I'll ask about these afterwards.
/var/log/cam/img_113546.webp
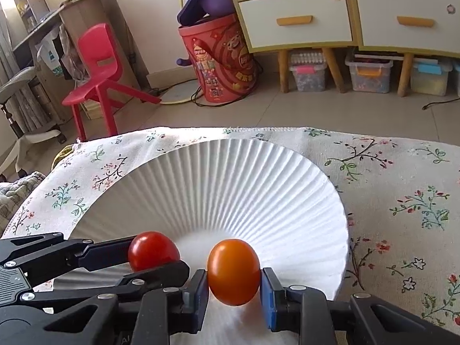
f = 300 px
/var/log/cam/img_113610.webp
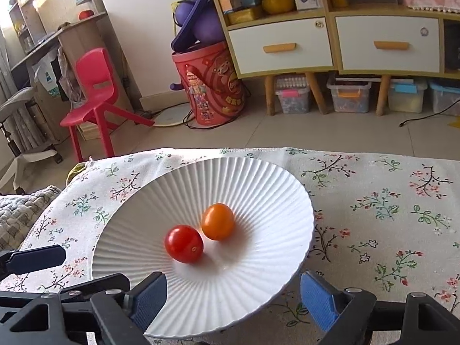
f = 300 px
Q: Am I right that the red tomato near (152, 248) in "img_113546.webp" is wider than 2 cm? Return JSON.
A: {"value": true}
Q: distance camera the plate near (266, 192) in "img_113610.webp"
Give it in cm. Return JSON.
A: {"value_cm": 29}
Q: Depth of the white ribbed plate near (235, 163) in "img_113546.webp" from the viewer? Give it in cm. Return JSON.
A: {"value_cm": 24}
